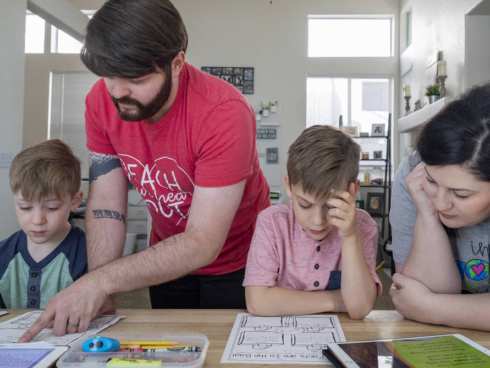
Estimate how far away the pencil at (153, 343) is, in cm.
68.6
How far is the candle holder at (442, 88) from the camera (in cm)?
413.7
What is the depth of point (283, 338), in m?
0.779
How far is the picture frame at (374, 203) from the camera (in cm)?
512.1
